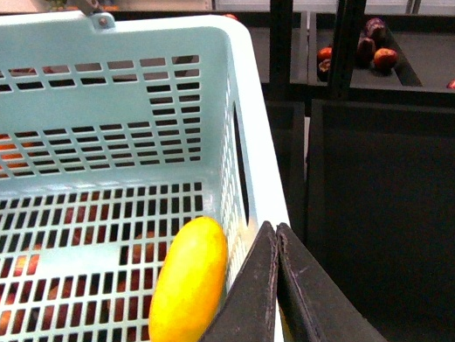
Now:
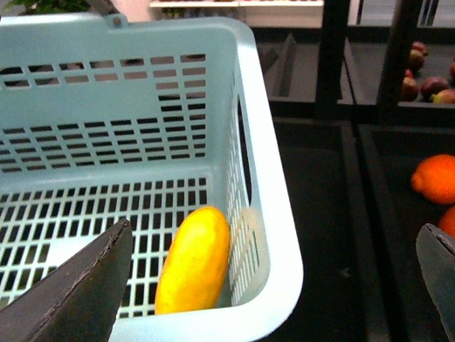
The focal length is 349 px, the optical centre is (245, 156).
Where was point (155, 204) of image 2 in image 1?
[148, 211]
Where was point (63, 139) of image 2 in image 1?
[50, 144]
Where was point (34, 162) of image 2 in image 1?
[21, 168]
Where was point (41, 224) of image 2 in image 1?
[30, 233]
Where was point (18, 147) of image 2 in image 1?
[4, 153]
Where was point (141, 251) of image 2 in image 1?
[134, 262]
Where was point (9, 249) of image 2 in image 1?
out of view
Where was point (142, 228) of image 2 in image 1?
[136, 237]
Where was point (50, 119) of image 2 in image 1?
[35, 124]
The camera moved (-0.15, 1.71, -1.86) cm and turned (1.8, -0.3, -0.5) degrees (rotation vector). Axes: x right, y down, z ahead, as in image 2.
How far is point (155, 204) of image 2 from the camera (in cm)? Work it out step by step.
Same point in image 1: (148, 211)
Lens distortion: small
With the camera's turn undone = (148, 211) rotated by (-1.8, 0.3, 0.5) degrees = (149, 221)
Parallax in y = 221 - 204 = 17 px
Pixels from centre = 221 - 156 = 65 px
Depth = (focal length * move down - pixels from centre * move ahead) / parallax = (349 * 1.71 - 65 * (-1.86)) / 17 = (596.79 - (-120.9)) / 17 = 717.69 / 17 = 42.2 cm
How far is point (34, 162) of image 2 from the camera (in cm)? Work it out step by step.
Same point in image 1: (21, 168)
Lens distortion: small
With the camera's turn undone = (21, 168) rotated by (-1.8, 0.3, 0.5) degrees = (23, 177)
Parallax in y = 177 - 162 = 15 px
Pixels from centre = 177 - 156 = 21 px
Depth = (focal length * move down - pixels from centre * move ahead) / parallax = (349 * 1.71 - 21 * (-1.86)) / 15 = (596.79 - (-39.06)) / 15 = 635.85 / 15 = 42.4 cm
